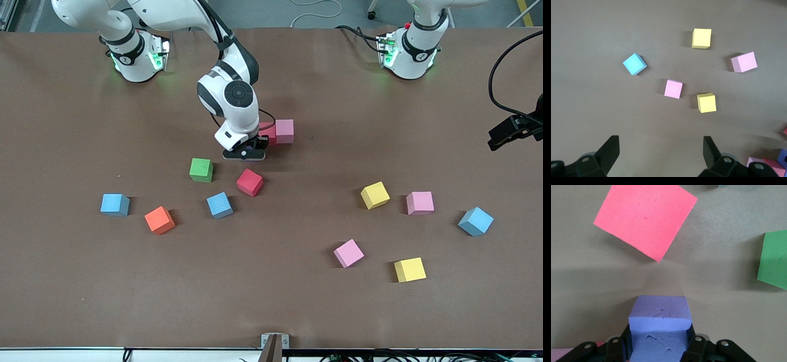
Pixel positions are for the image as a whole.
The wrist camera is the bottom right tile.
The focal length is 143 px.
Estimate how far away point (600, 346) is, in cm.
11.3
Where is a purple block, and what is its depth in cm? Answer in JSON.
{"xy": [660, 325], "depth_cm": 12.8}
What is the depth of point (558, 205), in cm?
16.3
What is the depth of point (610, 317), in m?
0.188
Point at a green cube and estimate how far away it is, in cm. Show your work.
Location: (774, 260)
Edge pixels: (771, 231), (771, 284)
Span in pixels = 284 − 231 = 53 px
Physical span ≈ 6.0 cm
Depth = focal length × physical span ÷ span in pixels = 143 × 6.0 ÷ 53 = 16.2 cm
